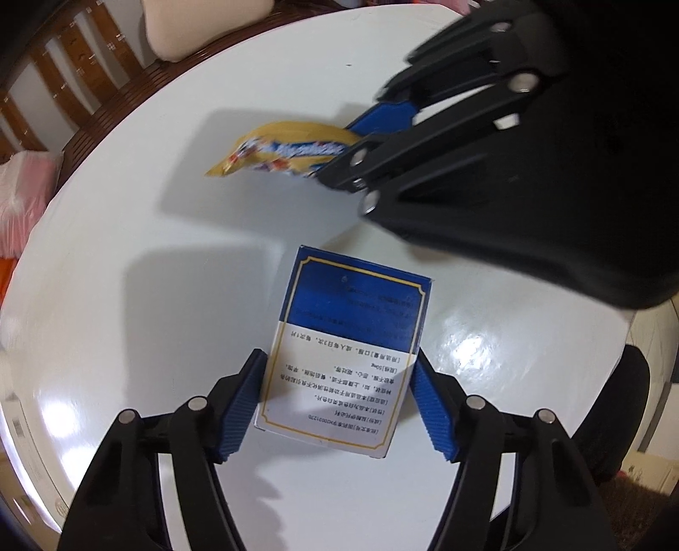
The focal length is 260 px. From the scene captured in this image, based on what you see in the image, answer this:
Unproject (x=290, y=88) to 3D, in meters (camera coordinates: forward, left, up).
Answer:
(0.153, 0.035, 0.149)

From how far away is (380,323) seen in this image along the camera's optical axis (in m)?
0.104

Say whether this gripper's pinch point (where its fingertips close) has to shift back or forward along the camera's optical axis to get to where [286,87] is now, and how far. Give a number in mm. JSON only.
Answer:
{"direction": "forward", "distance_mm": 23}

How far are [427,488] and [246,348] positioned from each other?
0.130 meters

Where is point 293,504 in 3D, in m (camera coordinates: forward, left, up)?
(0.107, 0.024, -0.123)

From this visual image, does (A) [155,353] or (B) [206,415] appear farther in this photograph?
(A) [155,353]

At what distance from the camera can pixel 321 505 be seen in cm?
10.7

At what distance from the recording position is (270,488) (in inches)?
4.29

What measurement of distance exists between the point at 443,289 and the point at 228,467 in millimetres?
154

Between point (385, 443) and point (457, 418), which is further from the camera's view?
point (385, 443)

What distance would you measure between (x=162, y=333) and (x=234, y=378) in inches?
2.78

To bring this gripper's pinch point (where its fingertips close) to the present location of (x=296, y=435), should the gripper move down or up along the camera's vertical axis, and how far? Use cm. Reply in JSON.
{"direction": "down", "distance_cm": 2.8}

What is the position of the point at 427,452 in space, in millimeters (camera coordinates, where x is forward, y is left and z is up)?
(113, -49, -89)

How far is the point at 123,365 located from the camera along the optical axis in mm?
119

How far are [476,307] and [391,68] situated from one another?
0.200 metres

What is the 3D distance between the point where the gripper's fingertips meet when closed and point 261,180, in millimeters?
106

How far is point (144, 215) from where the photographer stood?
135mm

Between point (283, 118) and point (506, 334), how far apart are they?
0.639 ft

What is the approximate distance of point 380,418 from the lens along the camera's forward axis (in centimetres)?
9.8

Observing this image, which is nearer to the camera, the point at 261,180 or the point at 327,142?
the point at 327,142

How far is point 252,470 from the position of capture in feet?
0.364

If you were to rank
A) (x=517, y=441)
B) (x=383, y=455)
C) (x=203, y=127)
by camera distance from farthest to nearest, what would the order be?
(x=203, y=127) → (x=383, y=455) → (x=517, y=441)

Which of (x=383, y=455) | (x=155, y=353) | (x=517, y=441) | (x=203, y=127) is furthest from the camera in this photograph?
(x=203, y=127)

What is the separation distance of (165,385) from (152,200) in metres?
0.119

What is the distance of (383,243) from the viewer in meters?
0.132

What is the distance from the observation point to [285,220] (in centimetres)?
13.4

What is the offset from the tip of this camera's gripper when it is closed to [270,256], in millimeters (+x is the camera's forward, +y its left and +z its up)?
(0, 33, 50)
